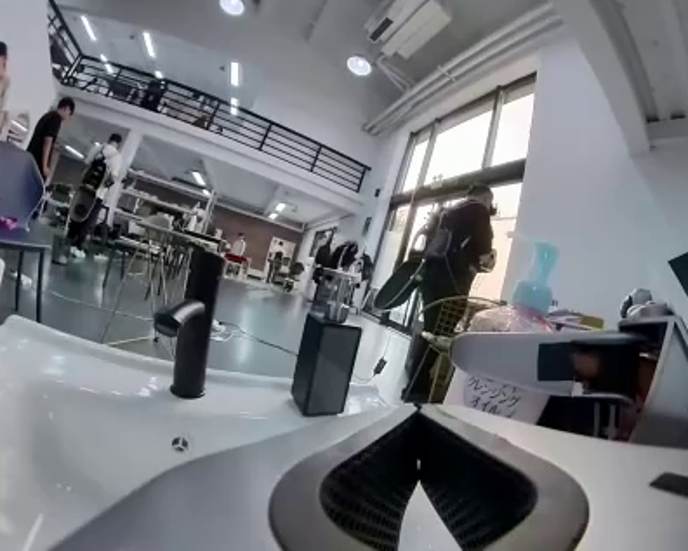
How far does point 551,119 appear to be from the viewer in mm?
2091

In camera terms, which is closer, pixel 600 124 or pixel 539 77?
pixel 600 124

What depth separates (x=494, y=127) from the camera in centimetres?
327.4

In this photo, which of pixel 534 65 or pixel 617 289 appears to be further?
pixel 534 65

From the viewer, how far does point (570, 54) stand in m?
1.87

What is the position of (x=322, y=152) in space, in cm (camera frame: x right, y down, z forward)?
(-61.1, -295.5, 614.9)

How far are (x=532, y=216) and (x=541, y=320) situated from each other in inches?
108.31

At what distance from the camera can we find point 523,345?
0.371ft

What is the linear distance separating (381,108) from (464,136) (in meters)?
3.12

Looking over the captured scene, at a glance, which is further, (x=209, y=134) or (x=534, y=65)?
(x=209, y=134)

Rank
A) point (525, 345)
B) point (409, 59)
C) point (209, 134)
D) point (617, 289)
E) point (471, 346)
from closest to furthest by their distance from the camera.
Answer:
point (525, 345)
point (471, 346)
point (617, 289)
point (409, 59)
point (209, 134)

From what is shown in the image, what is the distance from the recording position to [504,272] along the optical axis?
2.60 m

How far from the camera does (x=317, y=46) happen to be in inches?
203.10

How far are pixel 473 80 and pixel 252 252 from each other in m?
7.03

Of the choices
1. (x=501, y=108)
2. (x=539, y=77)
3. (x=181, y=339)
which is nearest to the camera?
(x=181, y=339)

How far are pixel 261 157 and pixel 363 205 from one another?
252.1 cm

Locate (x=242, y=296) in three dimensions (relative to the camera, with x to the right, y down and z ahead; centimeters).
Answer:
(-151.1, 30.3, 396.1)

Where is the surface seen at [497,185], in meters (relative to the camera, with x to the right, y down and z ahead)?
(2.035, -1.267, 3.052)

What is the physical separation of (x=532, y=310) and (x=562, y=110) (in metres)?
3.42

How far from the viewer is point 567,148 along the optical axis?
73.91 inches

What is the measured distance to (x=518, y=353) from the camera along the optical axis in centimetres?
11.4

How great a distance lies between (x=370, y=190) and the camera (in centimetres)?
611.0

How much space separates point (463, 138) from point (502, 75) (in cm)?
127.1
